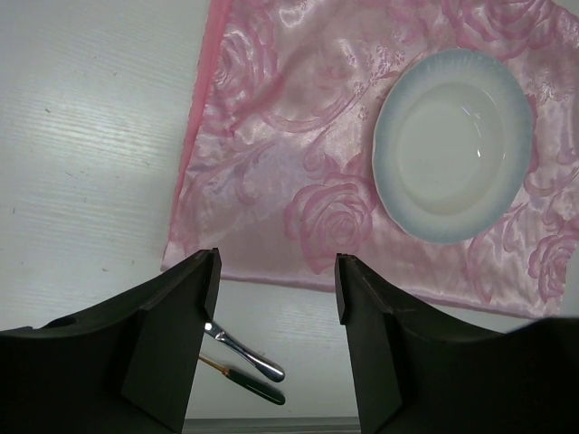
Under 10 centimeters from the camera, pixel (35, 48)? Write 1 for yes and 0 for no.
0
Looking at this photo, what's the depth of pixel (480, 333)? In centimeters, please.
approximately 6.8 centimeters
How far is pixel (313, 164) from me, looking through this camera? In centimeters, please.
approximately 37.4 centimeters
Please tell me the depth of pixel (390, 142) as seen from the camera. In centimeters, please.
approximately 37.9 centimeters
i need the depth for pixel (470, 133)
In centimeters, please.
approximately 41.3 centimeters
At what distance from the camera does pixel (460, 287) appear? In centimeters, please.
approximately 46.5 centimeters
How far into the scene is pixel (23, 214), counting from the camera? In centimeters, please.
approximately 31.1 centimeters
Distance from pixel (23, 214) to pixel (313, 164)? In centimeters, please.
approximately 27.3 centimeters
